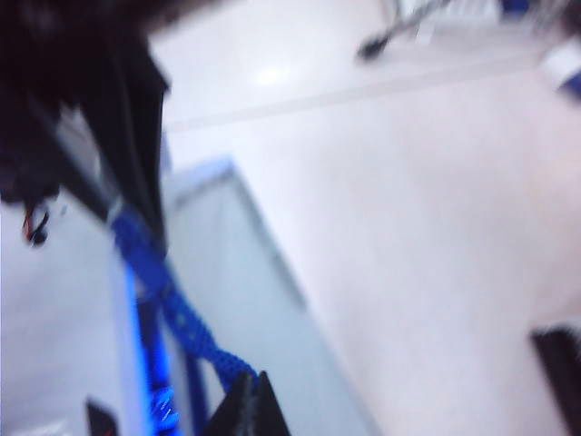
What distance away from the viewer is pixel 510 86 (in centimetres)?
53.3

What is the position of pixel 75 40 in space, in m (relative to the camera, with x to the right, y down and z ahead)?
(-0.077, -0.062, 0.145)

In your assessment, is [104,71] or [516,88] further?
[516,88]

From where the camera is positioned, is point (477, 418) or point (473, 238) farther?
point (473, 238)

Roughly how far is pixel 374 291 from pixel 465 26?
36.8 centimetres

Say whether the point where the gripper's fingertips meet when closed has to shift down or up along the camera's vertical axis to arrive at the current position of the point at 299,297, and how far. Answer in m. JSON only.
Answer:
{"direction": "down", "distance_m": 0.047}

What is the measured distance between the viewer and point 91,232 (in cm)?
43.6

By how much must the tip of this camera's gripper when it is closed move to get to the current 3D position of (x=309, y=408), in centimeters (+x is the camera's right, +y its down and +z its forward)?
(2.2, 14.6, 30.2)

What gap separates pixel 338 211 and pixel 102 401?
0.300 metres

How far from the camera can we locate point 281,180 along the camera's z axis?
473 millimetres

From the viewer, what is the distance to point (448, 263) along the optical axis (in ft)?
1.480

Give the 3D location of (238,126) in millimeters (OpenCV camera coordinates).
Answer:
(-69, -107, 493)

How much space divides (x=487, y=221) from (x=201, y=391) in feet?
1.160

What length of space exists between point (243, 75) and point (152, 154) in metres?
0.389

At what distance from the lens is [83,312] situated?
0.410 m

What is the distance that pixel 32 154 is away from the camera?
0.146 meters

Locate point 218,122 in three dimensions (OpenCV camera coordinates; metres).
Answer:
(-0.092, -0.113, 0.493)

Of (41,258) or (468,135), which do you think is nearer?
(41,258)

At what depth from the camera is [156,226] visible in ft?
0.494

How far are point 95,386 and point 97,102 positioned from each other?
33.6 cm

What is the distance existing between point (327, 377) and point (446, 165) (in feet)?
0.906

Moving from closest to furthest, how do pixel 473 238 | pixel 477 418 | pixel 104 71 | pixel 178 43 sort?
pixel 104 71, pixel 477 418, pixel 473 238, pixel 178 43

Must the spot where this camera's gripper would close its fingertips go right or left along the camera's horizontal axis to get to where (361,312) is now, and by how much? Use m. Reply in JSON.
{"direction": "right", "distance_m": 0.078}

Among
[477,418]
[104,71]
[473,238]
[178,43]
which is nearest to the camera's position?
[104,71]

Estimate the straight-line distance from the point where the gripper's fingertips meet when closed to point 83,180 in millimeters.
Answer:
96

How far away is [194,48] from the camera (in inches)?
20.66

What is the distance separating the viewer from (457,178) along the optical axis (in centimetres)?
48.6
